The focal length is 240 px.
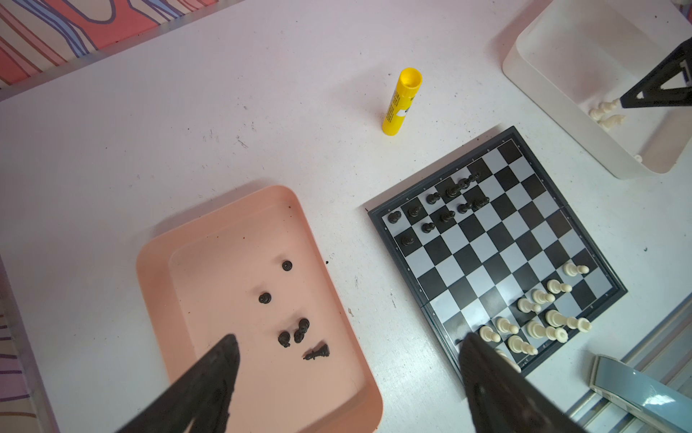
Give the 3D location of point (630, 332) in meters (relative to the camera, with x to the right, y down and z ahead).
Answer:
(0.379, 0.150, 0.324)

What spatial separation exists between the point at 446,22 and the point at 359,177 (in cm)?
30.0

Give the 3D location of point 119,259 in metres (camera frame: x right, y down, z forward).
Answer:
(-0.283, 0.054, 0.299)

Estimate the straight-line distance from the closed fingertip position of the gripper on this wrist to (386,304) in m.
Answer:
0.23

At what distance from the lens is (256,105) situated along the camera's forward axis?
0.35 m

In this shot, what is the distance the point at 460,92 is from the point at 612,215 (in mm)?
281

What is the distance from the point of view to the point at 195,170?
32.8 centimetres

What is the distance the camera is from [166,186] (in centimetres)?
32.1

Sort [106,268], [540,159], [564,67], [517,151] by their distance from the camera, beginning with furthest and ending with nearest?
[564,67], [540,159], [517,151], [106,268]

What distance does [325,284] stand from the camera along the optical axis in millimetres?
305

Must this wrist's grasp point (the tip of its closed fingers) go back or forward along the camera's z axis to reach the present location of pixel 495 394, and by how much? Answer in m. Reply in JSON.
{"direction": "back", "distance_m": 0.025}

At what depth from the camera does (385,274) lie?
317 millimetres

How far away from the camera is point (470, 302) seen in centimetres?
29.6

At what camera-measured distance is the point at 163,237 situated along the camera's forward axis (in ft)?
0.89

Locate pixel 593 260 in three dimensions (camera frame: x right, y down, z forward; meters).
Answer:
(0.323, 0.058, 0.319)

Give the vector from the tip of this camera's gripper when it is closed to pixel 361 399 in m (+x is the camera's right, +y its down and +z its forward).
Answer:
(0.016, 0.150, 0.185)

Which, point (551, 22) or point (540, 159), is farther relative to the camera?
point (551, 22)

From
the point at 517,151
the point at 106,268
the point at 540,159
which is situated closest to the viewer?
the point at 106,268

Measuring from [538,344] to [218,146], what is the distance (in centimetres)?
47.6

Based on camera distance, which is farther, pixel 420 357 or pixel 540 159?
pixel 540 159

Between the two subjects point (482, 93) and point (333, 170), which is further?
point (482, 93)

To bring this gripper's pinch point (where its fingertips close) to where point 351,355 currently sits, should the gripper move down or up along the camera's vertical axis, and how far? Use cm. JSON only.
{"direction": "down", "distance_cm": 11.0}

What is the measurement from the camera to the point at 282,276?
11.99 inches

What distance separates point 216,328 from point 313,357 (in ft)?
0.40

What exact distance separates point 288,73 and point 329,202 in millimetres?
198

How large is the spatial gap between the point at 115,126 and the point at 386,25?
42.8 cm

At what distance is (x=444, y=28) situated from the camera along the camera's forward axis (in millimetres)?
403
